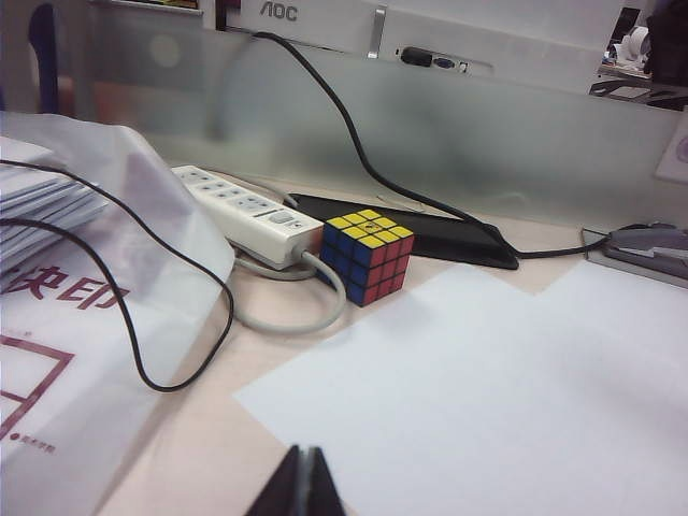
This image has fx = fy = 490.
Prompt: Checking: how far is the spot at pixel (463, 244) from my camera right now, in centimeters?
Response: I'd estimate 52.9 cm.

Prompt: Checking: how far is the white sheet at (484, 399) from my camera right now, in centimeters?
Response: I'd estimate 33.7 cm.

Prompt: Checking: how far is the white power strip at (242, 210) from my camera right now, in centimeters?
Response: I'd estimate 43.9 cm.

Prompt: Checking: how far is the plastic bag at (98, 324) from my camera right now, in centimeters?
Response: I'd estimate 29.7 cm.

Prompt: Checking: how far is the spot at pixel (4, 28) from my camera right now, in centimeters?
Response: I'd estimate 40.9 cm.

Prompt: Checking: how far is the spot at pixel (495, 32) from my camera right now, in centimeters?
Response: I'd estimate 66.4 cm.

